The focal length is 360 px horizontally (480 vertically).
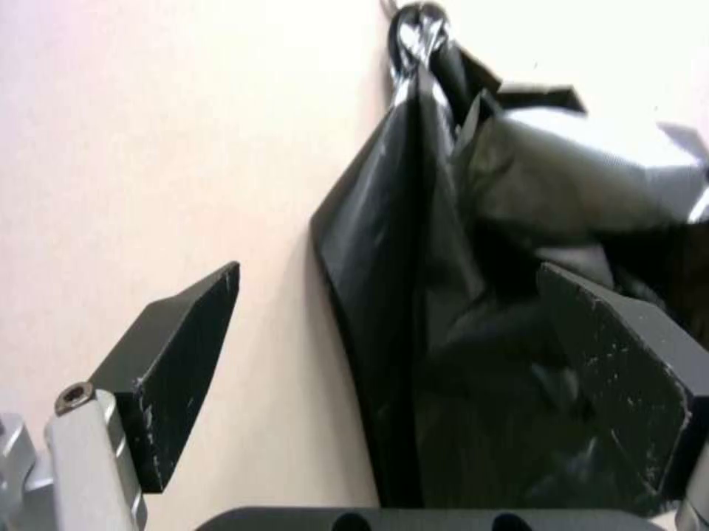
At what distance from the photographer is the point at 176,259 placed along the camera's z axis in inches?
9.93

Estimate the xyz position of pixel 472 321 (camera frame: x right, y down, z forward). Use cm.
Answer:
(8.0, 2.9, 24.7)

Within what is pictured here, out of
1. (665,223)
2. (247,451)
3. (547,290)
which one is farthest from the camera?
(247,451)

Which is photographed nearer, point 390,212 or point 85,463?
point 85,463

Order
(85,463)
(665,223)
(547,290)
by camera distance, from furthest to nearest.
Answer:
(665,223) → (547,290) → (85,463)

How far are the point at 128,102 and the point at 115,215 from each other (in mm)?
58

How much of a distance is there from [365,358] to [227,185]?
0.142 m

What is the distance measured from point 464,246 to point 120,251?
231 millimetres

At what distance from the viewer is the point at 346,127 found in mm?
312

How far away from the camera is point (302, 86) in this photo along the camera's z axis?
0.296 meters

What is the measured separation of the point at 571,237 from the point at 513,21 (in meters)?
0.269

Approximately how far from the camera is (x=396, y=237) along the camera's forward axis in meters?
0.284

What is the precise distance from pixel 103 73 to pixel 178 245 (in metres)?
0.095

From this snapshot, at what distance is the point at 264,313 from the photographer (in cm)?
28.2

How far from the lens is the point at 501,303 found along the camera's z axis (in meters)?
0.242

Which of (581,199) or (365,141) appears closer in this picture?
(581,199)

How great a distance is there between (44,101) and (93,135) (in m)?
0.028

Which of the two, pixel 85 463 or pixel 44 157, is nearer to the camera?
pixel 85 463

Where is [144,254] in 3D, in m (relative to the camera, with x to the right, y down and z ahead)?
(-0.144, -0.006, 0.243)

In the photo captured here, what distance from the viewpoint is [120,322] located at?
238 millimetres

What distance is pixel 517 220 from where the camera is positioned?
224 millimetres

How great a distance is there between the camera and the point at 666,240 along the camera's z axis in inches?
7.77

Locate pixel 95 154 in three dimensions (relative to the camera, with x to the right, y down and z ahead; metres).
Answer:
(-0.168, -0.054, 0.229)
